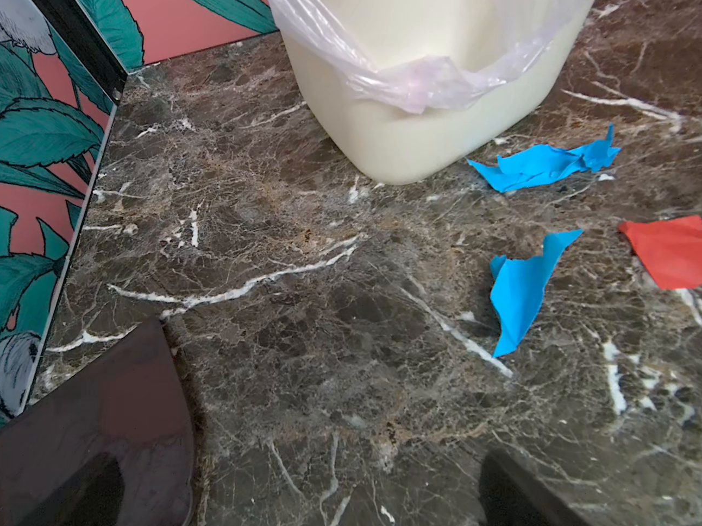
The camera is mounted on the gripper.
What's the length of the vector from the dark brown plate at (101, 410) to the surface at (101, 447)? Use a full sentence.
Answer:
The 3D distance between the dark brown plate at (101, 410) and the surface at (101, 447) comes to 2.6 centimetres.
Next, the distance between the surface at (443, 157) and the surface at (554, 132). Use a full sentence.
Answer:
The distance of the surface at (443, 157) from the surface at (554, 132) is about 9.6 centimetres.
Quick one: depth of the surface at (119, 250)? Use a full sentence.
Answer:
In camera coordinates, the surface at (119, 250) has a depth of 32.4 centimetres.
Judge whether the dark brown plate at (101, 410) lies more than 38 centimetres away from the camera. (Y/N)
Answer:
N
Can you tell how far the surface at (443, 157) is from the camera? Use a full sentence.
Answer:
As far as I can tell, the surface at (443, 157) is 29.3 centimetres from the camera.
